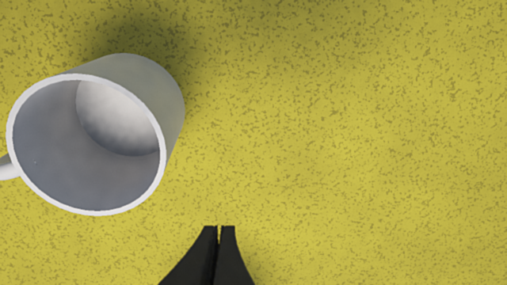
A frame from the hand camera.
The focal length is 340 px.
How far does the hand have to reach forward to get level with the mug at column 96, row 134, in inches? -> Something like 5.8 in.
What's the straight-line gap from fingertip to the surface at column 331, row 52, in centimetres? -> 18.2 cm.
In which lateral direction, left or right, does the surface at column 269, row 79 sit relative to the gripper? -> From what I can see, right.
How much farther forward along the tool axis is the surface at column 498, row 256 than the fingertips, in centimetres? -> Roughly 17.0 cm.
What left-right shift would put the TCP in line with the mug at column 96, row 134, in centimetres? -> Should be 10.7 cm left.
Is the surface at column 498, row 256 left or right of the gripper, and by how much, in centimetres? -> 25.6 cm right.
